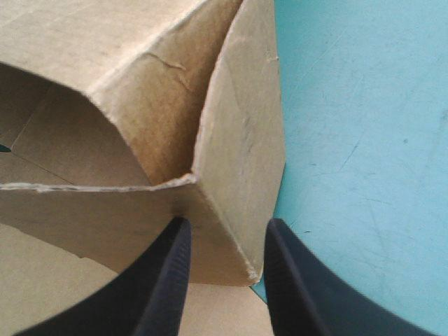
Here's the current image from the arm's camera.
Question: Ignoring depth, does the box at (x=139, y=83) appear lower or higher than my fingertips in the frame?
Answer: higher

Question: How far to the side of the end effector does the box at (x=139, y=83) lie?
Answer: left: 1.1 in

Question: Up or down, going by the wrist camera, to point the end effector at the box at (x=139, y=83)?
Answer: up

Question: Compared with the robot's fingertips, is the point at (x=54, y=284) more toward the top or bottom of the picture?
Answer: bottom

